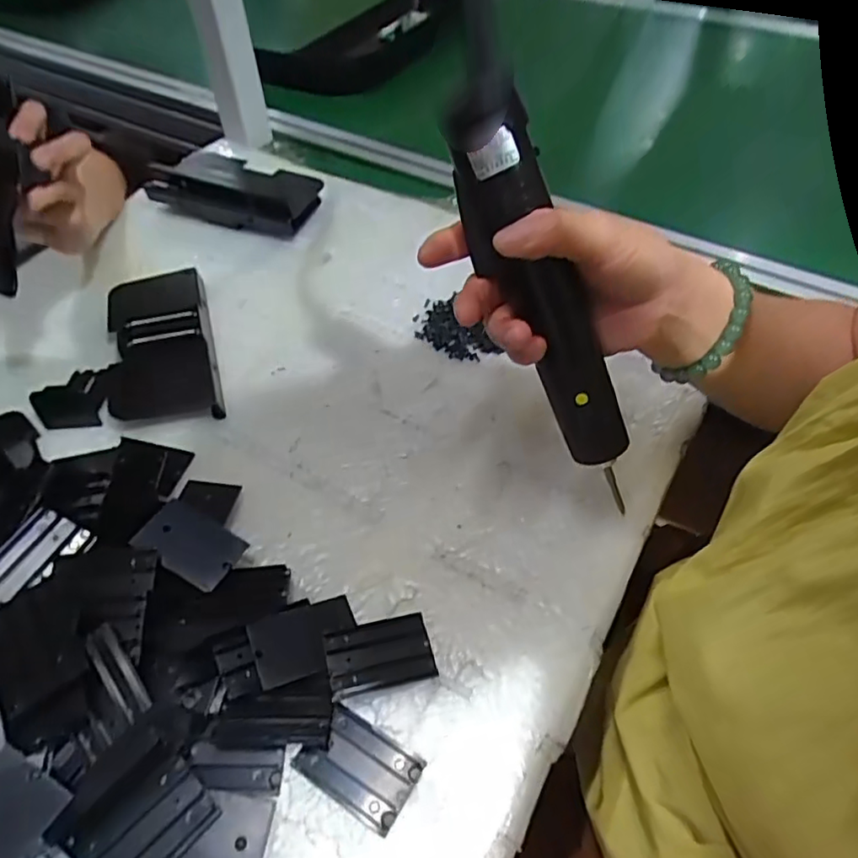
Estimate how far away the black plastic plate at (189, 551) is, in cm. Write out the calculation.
Edges: (151, 517), (231, 569)
Physical size across the view ~ 5.4 cm
Size in pixels = sqrt((231 - 151)**2 + (569 - 517)**2) = 95 px
Focal length ~ 610 px
Distance = focal length * physical size / size in pixels = 610 * 5.4 / 95 = 34.7 cm
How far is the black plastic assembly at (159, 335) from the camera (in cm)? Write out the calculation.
Edges: (166, 273), (166, 419)
Physical size across the view ~ 11.2 cm
Size in pixels = 419 - 273 = 146 px
Distance = focal length * physical size / size in pixels = 610 * 11.2 / 146 = 46.8 cm
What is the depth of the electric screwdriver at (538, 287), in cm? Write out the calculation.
Edges: (483, 85), (621, 512)
Physical size across the view ~ 23.3 cm
Size in pixels = sqrt((621 - 483)**2 + (512 - 85)**2) = 449 px
Distance = focal length * physical size / size in pixels = 610 * 23.3 / 449 = 31.7 cm
